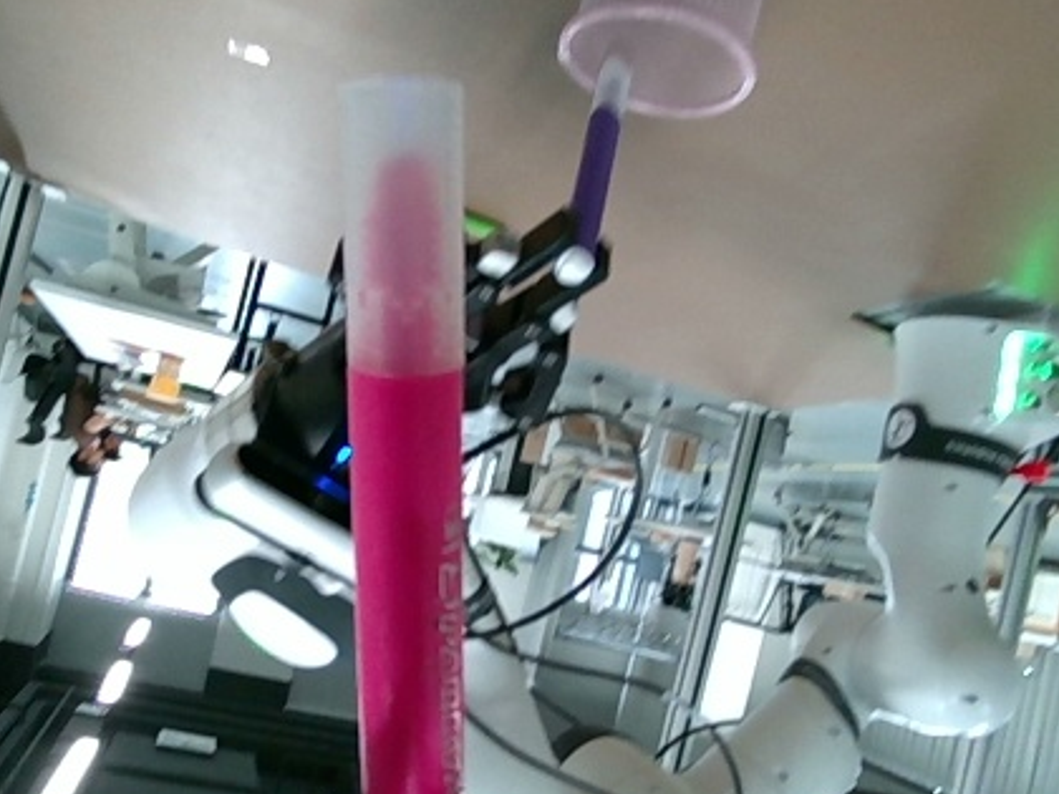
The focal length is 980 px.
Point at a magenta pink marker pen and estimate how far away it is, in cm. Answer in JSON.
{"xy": [404, 124], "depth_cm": 11.5}
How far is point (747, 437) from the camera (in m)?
1.708
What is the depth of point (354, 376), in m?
0.125
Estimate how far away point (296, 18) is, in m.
0.674
